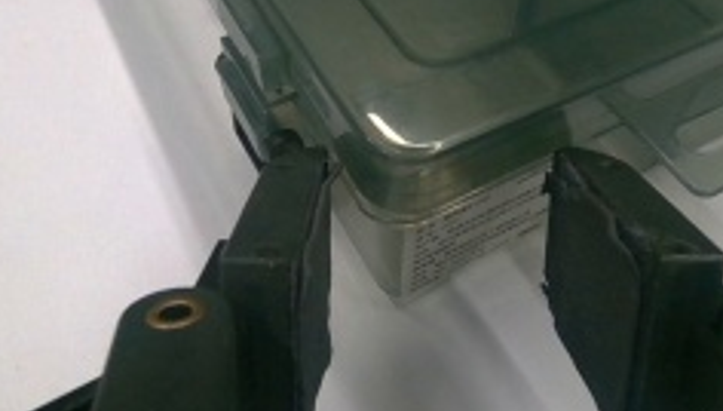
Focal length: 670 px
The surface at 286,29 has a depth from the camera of 0.091 metres.
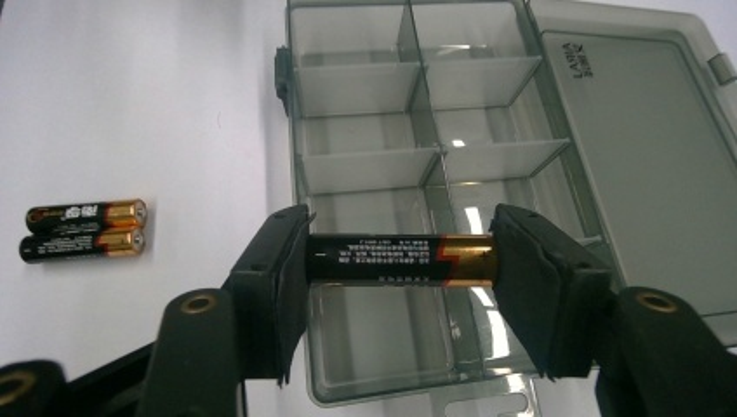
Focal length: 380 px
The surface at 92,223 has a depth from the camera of 0.179 metres.
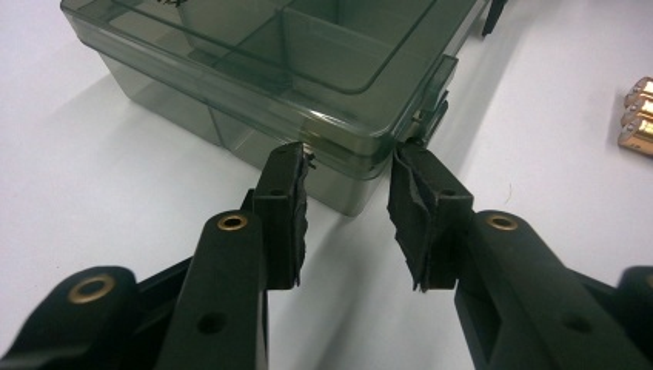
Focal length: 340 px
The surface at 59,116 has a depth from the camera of 0.156 metres.
